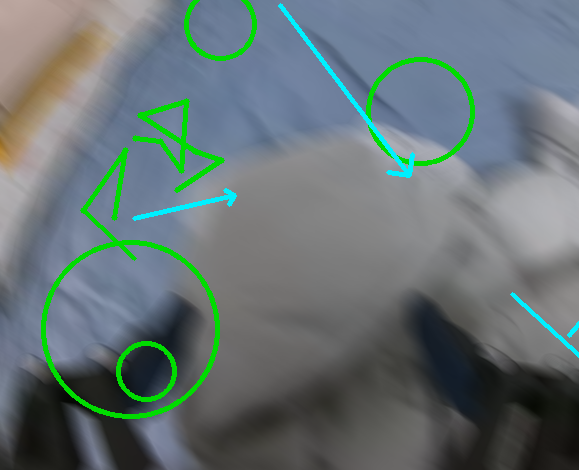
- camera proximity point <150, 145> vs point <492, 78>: point <492, 78>
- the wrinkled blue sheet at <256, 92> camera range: 0.355 m
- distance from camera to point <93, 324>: 0.268 m
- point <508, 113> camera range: 0.227 m
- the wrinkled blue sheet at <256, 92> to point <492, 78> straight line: 0.323 m
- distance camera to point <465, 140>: 0.232 m
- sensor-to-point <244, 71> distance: 0.395 m
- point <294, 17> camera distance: 0.453 m
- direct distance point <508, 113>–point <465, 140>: 0.085 m
